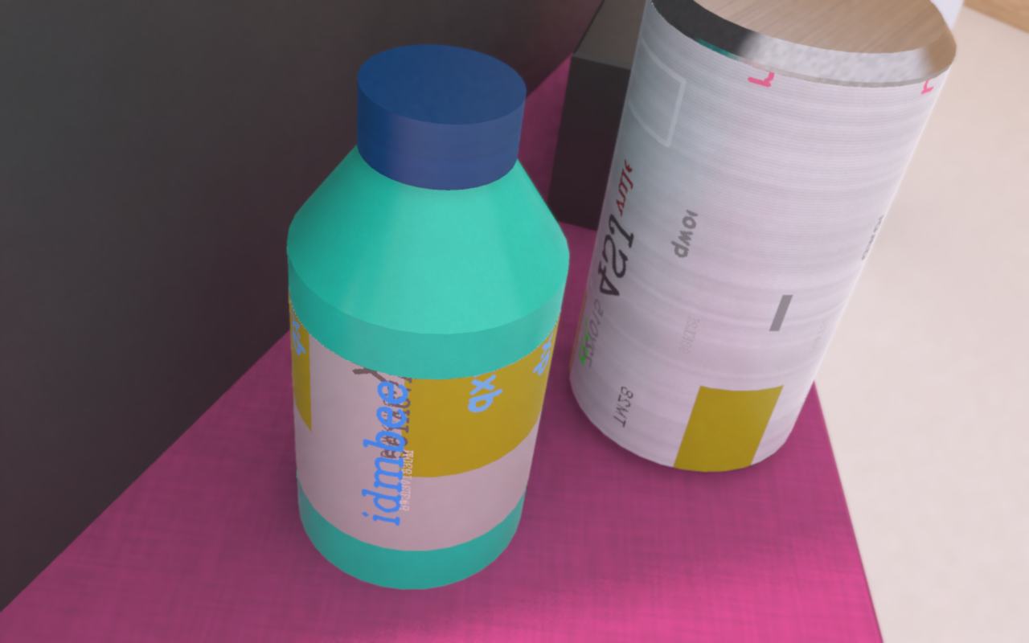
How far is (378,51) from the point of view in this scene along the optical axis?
27.7 cm

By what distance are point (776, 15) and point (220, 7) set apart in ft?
0.378

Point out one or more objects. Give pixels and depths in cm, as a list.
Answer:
- bottle [423,323]: 17.4 cm

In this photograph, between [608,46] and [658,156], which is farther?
[608,46]

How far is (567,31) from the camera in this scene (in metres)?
0.435

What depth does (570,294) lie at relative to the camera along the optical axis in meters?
0.316

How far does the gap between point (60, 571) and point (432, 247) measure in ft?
0.396

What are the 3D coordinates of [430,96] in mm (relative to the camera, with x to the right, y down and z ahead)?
(-15, -39, 168)

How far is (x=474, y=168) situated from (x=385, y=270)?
2.4 cm

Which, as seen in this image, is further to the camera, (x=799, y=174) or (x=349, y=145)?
(x=349, y=145)

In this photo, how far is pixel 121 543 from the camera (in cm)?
22.6

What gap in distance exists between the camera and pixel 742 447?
0.253 meters

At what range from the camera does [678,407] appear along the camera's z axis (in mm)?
243

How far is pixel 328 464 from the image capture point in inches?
8.10

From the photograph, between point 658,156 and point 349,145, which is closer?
point 658,156

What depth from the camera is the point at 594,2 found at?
0.459 meters

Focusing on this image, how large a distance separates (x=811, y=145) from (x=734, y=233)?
2.5 cm

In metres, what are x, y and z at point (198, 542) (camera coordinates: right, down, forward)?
(-0.074, 0.052, 0.228)
